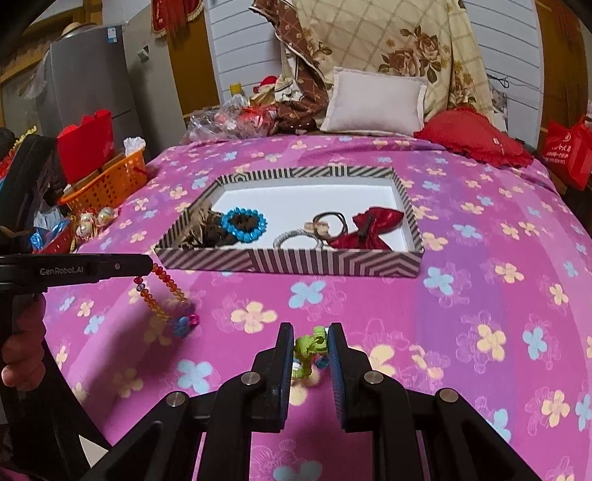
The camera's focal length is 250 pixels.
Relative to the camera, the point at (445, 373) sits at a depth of 0.15 m.
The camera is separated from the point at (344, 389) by 0.07 m.
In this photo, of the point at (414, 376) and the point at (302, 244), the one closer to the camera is the point at (414, 376).
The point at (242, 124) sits 0.99 m from the camera.
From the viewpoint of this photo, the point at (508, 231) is 0.28 m away.
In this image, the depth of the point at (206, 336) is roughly 0.22 m.
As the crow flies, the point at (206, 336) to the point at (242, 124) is 1.00 m.
